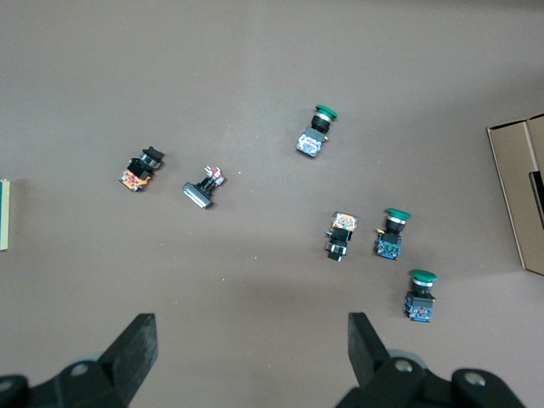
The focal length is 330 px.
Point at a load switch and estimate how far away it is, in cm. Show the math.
Pixel: (4, 214)
Edge pixels: (5, 179), (5, 250)
Size in pixels = 250 - 179 = 71 px
Real size: about 12.3 cm
Depth = focal length * real size / size in pixels = 330 * 12.3 / 71 = 57.2 cm
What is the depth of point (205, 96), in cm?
54.4
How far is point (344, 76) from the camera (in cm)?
53.2
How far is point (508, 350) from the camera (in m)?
0.542
